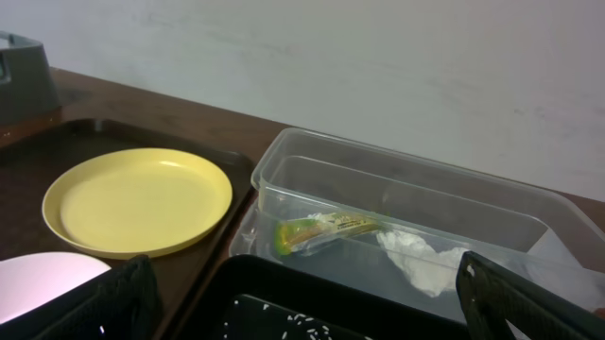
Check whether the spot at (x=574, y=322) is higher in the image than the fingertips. No.
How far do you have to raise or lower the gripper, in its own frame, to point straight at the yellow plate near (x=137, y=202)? You'd move 10.6 cm down.
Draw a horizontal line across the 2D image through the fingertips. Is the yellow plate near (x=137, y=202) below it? No.
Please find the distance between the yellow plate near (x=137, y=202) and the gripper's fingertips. Estimated at 30.9 cm.
